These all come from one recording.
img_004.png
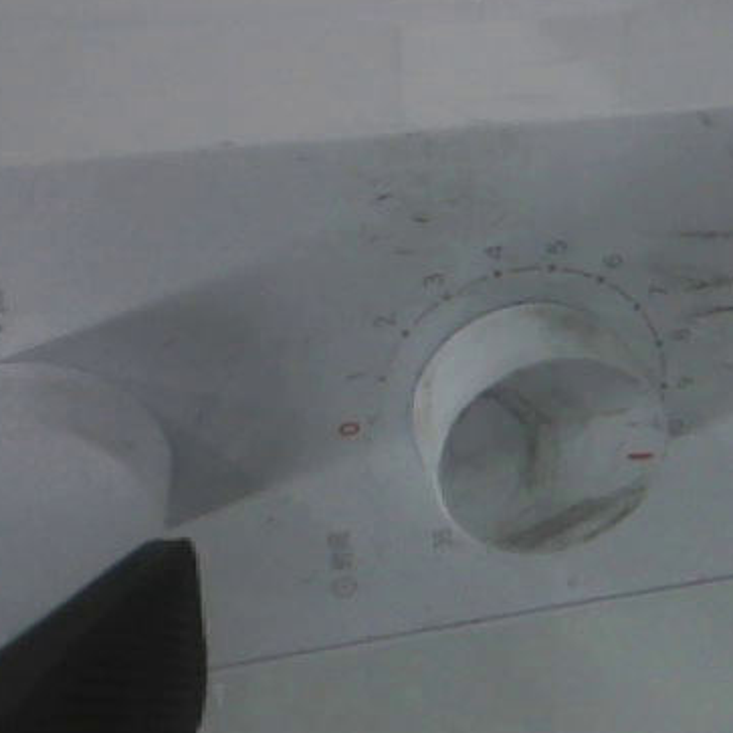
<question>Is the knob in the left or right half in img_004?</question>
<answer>right</answer>
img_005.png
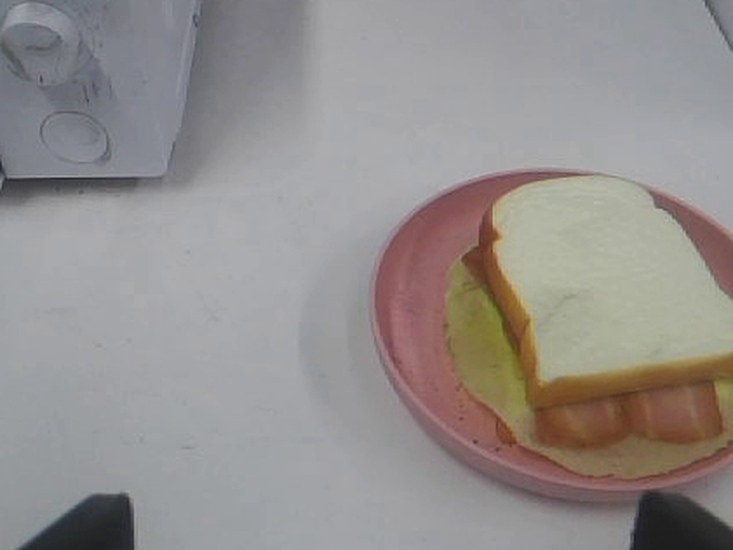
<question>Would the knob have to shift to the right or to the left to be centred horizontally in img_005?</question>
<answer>right</answer>
